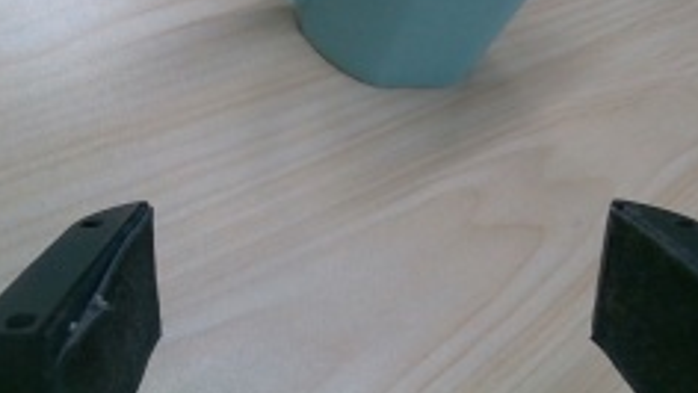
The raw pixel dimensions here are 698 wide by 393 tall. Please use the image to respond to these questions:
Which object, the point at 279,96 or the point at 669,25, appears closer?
the point at 279,96

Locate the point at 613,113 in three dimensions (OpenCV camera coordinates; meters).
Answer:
(0.102, -0.032, 0.254)

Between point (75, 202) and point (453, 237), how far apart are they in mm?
108

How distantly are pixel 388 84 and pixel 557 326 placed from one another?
0.10 meters

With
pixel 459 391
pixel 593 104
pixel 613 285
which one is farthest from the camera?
pixel 593 104

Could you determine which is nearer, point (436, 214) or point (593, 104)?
point (436, 214)

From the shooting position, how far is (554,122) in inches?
9.46

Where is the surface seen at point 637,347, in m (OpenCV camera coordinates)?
(0.040, 0.021, 0.091)

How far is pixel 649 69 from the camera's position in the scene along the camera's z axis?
0.916 ft

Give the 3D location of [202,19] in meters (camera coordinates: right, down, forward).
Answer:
(-0.050, -0.060, 0.216)

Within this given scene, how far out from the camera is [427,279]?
184mm

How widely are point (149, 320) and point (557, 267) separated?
0.14m

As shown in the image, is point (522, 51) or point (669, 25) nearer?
point (522, 51)

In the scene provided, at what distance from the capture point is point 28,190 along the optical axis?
161 mm

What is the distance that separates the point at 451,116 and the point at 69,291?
6.78 inches

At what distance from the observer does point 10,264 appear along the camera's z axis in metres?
0.15

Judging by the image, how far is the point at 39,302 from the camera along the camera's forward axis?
0.07m

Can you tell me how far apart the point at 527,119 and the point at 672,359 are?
16.2 cm

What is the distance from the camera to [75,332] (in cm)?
6.8

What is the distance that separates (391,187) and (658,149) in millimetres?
116

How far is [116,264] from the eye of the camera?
8.1cm

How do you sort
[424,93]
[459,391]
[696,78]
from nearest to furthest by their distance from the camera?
[459,391] → [424,93] → [696,78]

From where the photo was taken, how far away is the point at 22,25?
0.627 ft
